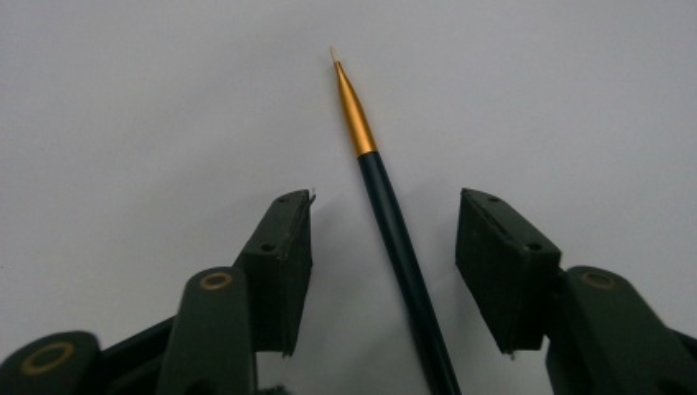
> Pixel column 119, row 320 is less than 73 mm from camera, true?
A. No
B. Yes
A. No
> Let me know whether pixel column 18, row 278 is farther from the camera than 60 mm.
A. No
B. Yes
B. Yes
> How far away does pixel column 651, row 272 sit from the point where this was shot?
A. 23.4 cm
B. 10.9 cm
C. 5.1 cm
B. 10.9 cm
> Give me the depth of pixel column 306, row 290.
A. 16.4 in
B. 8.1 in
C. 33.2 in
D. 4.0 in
D. 4.0 in
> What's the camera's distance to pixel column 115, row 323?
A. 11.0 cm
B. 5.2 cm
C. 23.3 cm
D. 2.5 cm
A. 11.0 cm
